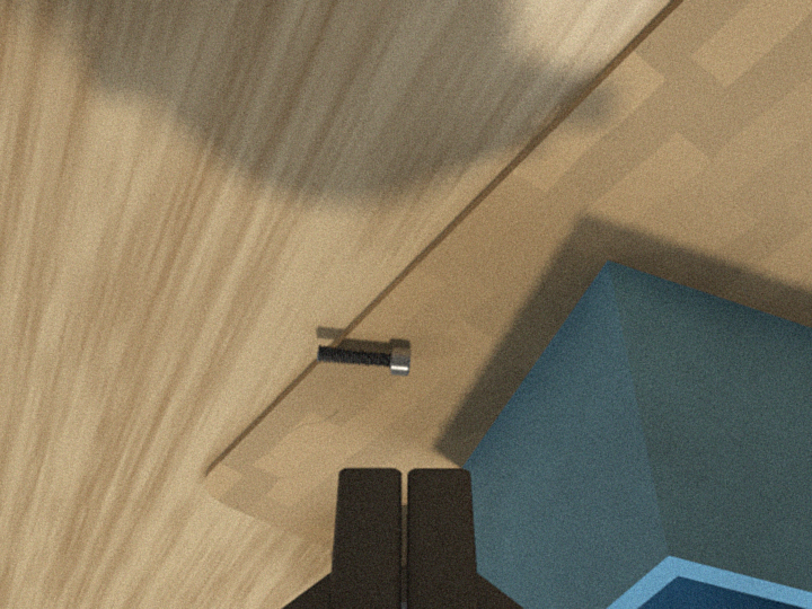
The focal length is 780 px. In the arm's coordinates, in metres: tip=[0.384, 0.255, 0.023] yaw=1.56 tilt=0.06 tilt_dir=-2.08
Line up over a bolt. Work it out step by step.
Bolt: at (369, 358)
Where the gripper would land: (426, 195)
Error right in the image ≈ -0.013 m
Error up in the image ≈ -0.047 m
Image right, in the arm's axes = (cos(yaw), sin(yaw)) = (cos(1.56), sin(1.56)) = (0.011, 1.000)
Image up, in the arm's axes = (-sin(yaw), cos(yaw)) = (-1.000, 0.011)
Move = error right * image right + error up * image up = -0.013 * (0.011, 1.000) + (-0.047) * (-1.000, 0.011) = (0.047, -0.014) m
Goal = tip + move = (0.384, 0.255) + (0.047, -0.014) = (0.431, 0.241) m
Distance to move = sqrt(0.047^2 + (-0.014)^2) = 0.049 m
Lined up to begin with (within 0.02 m)? 0.049 >= 0.02, so no
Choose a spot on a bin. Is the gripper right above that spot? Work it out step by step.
Bin: at (653, 458)
Where the gripper would land: (426, 195)
Error right in the image ≈ 0.045 m
Error up in the image ≈ -0.015 m
Image right, in the arm's axes = (cos(yaw), sin(yaw)) = (cos(1.56), sin(1.56)) = (0.011, 1.000)
Image up, in the arm's axes = (-sin(yaw), cos(yaw)) = (-1.000, 0.011)
Move = error right * image right + error up * image up = 0.045 * (0.011, 1.000) + (-0.015) * (-1.000, 0.011) = (0.015, 0.045) m
Goal = tip + move = (0.384, 0.255) + (0.015, 0.045) = (0.399, 0.300) m
Distance to move = sqrt(0.015^2 + 0.045^2) = 0.047 m
Lined up (within 0.02 m)? 0.047 >= 0.02, so no
